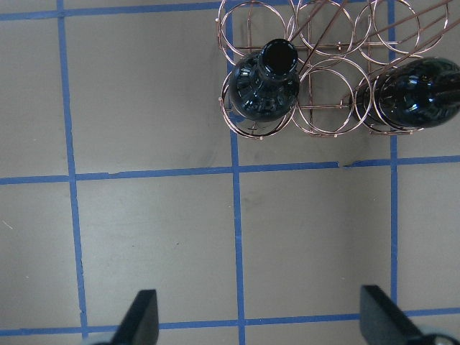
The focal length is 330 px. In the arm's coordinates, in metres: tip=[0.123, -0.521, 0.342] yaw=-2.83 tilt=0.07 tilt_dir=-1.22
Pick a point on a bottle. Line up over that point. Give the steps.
Bottle: pixel (264, 78)
Where the gripper would land: (241, 205)
Error right in the image ≈ 0.013 m
Error up in the image ≈ 0.126 m
Image right, in the arm's axes = (cos(yaw), sin(yaw)) = (cos(-2.83), sin(-2.83)) = (-0.952, -0.307)
Image up, in the arm's axes = (-sin(yaw), cos(yaw)) = (0.307, -0.952)
Move = error right × image right + error up × image up = 0.013 × (-0.952, -0.307) + 0.126 × (0.307, -0.952) = (0.026, -0.124) m
Goal = tip + move = (0.123, -0.521) + (0.026, -0.124) = (0.149, -0.645) m
Distance to move = √(0.026² + (-0.124)²) = 0.127 m
Lined up before the move (within 0.02 m)? 0.127 ≥ 0.02, so no
